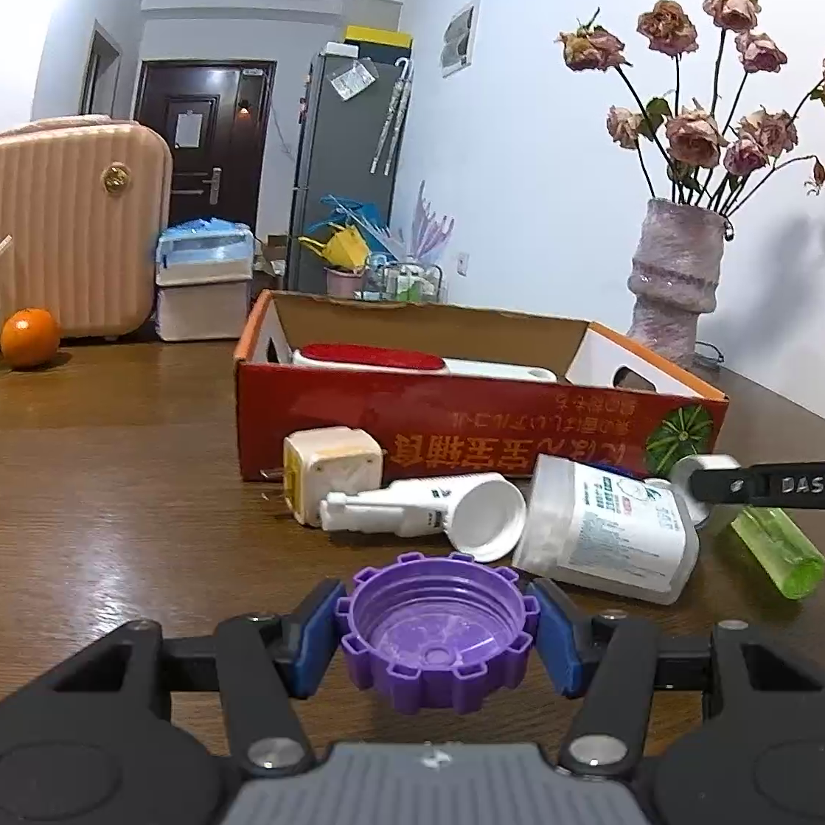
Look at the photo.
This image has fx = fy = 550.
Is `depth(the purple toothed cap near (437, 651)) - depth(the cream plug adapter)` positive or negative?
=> Negative.
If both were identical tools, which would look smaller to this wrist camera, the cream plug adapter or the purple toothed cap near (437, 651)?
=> The cream plug adapter.
